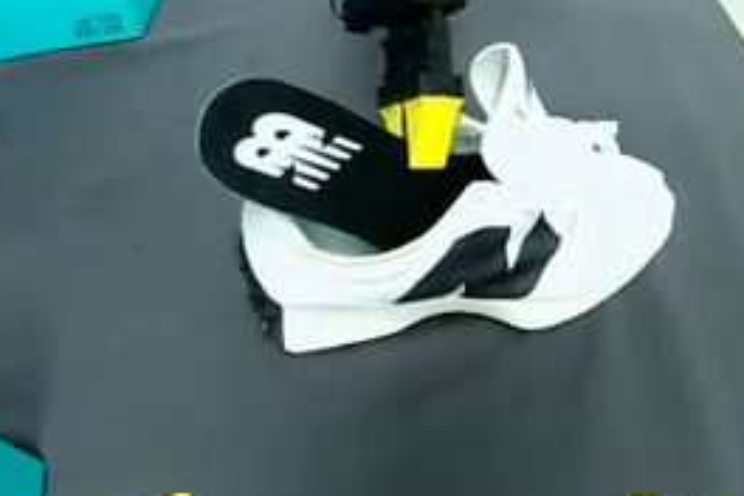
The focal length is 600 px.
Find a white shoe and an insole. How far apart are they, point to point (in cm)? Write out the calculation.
White shoe: pixel (567, 218), depth ≈ 35.0 cm
Insole: pixel (280, 142), depth ≈ 27.6 cm
Gap across the image ≈ 16.0 cm
Depth gap = 35.0 - 27.6 = 7.4 cm
Distance = √(gap across the image² + depth gap²) = √(16.0² + 7.4²) = 17.6 cm
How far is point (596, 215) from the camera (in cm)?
36.2
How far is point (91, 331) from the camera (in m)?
0.357
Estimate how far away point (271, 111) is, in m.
0.268
